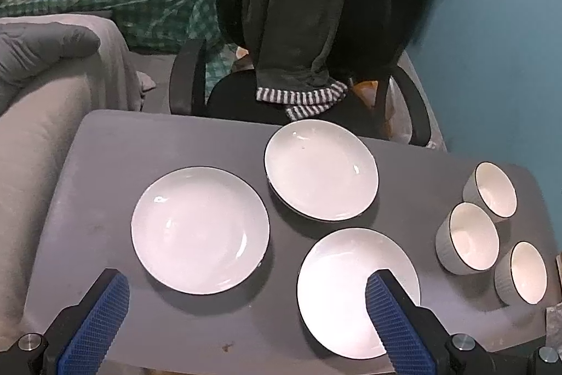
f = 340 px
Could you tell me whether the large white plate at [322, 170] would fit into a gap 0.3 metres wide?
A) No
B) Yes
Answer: B
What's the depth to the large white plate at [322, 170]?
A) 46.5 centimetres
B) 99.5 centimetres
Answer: A
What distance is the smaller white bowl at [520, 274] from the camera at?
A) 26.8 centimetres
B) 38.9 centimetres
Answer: B
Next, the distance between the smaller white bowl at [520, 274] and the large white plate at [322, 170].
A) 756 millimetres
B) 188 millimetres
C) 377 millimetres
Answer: C
